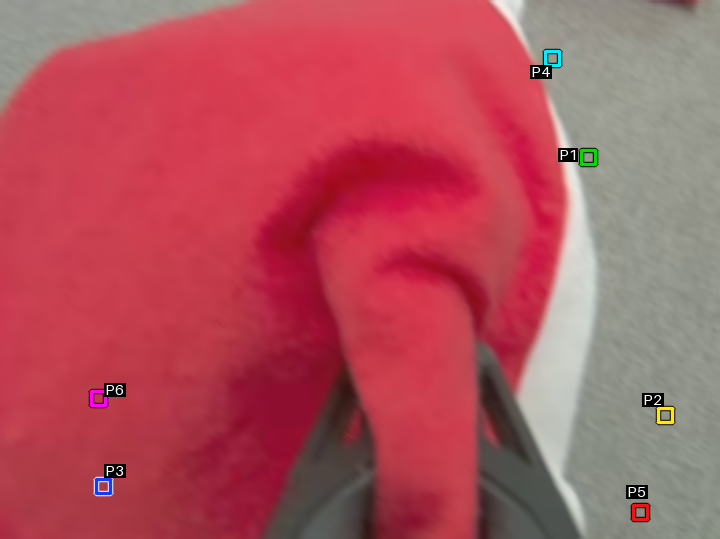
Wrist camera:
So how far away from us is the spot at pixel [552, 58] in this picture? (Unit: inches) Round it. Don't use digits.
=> Eleven inches.
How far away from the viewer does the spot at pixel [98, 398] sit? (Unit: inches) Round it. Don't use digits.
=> Four inches.
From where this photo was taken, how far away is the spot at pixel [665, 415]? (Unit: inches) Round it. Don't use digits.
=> Eight inches.
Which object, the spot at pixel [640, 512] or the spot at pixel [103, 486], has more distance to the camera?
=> The spot at pixel [640, 512].
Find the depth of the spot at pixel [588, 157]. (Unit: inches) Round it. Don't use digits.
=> Ten inches.
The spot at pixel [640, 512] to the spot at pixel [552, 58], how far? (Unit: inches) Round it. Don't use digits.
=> Seven inches.
